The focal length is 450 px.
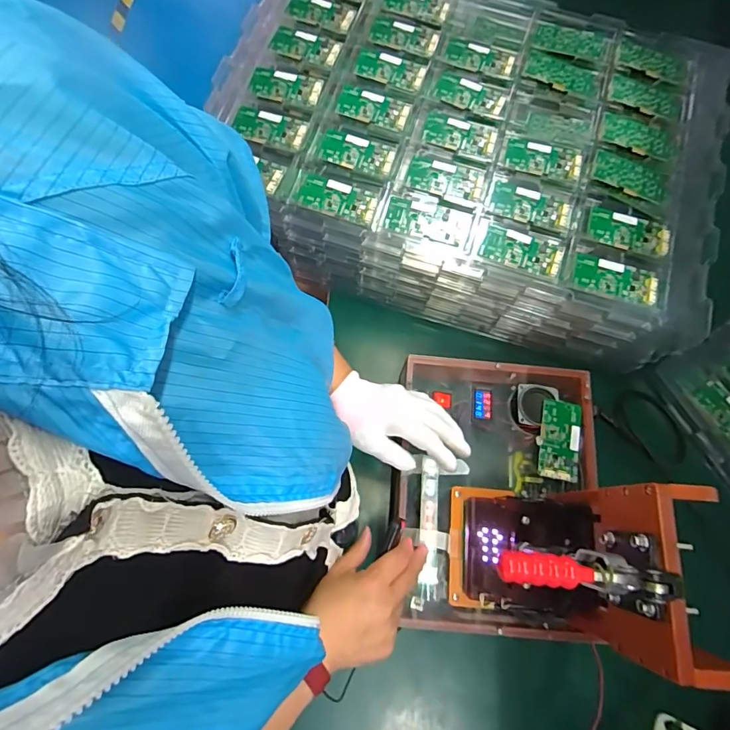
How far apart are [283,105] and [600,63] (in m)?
0.430

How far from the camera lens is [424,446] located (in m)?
0.457

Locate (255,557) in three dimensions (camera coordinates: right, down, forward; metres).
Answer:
(-0.059, 0.104, 0.241)

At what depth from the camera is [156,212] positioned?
198 millimetres

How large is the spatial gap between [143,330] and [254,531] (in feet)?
0.405

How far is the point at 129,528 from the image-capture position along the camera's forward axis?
18.9 centimetres

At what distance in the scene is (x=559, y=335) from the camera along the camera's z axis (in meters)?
0.585

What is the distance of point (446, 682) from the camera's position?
1.849 feet

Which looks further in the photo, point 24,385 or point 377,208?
point 377,208

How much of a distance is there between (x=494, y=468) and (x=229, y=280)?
42.2 cm

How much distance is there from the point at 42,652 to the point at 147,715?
5.4 centimetres

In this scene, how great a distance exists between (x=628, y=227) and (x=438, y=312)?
0.825 feet

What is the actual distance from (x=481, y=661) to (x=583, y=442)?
1.014ft

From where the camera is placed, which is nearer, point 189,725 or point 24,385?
point 24,385

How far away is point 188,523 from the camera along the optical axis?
21.1cm

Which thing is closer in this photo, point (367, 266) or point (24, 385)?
point (24, 385)

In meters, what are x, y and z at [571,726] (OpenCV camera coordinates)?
(0.236, 0.414, 0.512)

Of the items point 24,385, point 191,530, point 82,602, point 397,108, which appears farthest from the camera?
point 397,108

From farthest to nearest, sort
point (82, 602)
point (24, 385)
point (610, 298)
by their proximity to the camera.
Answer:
point (610, 298) > point (82, 602) > point (24, 385)

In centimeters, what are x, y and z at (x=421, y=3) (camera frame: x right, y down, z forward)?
(7.9, -50.8, 62.8)

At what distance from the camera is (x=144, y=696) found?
0.188m

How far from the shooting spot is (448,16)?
629 mm

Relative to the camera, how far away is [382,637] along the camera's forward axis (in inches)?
15.35
